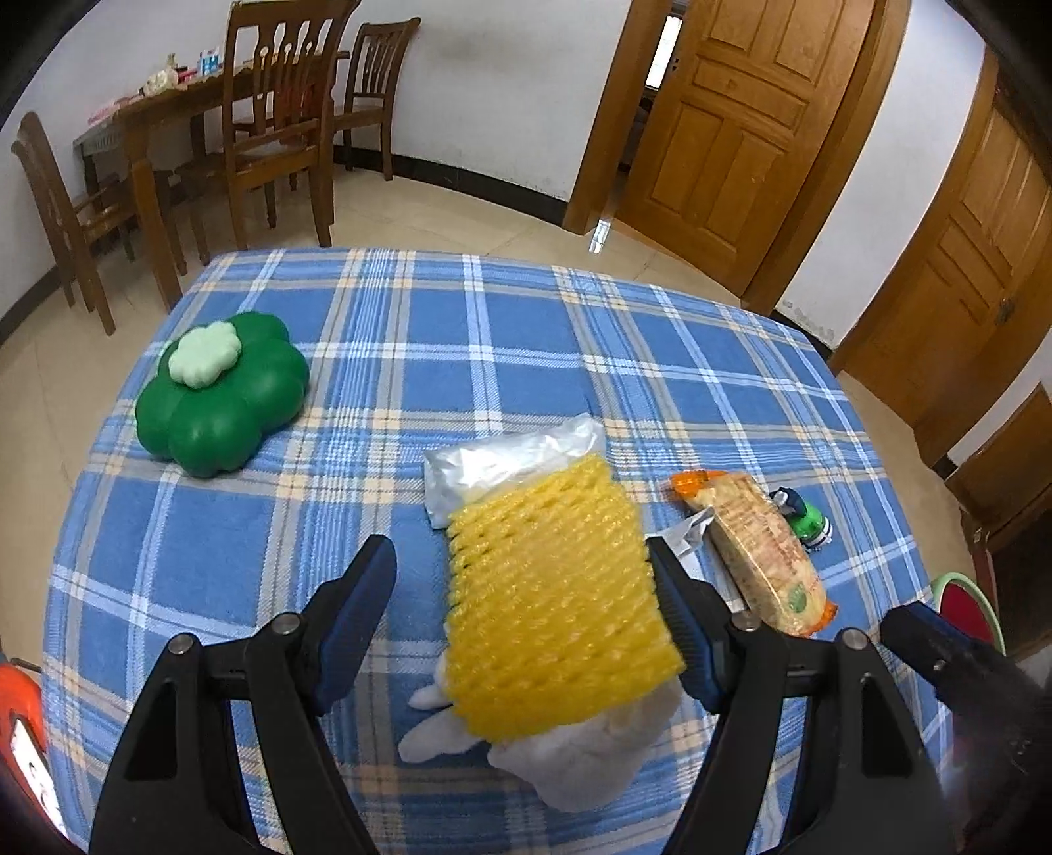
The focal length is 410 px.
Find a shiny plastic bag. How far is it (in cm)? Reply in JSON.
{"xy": [507, 461], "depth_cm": 14.1}
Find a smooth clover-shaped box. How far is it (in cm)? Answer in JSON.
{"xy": [221, 392], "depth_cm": 13.7}
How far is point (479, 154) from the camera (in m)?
1.526
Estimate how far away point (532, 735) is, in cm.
7.9
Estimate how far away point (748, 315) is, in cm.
32.6
